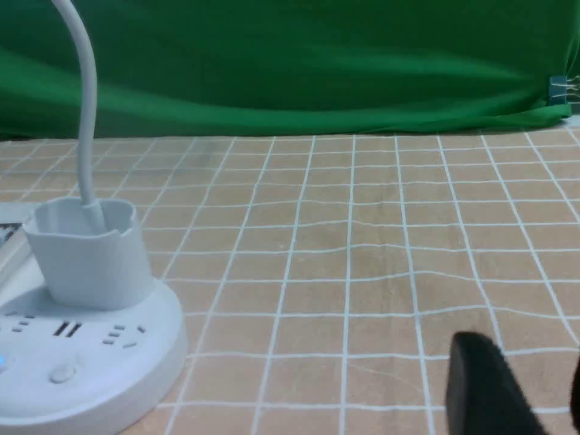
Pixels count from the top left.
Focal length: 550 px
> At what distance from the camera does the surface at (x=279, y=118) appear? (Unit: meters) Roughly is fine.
0.64 meters
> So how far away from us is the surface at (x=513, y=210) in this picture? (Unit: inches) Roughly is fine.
18 inches
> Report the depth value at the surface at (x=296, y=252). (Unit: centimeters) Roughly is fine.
43 centimeters
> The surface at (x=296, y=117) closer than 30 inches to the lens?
Yes
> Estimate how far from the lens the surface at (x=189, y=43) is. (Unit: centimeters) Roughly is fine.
61 centimeters
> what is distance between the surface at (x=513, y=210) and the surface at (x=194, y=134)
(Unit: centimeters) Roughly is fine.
37 centimeters
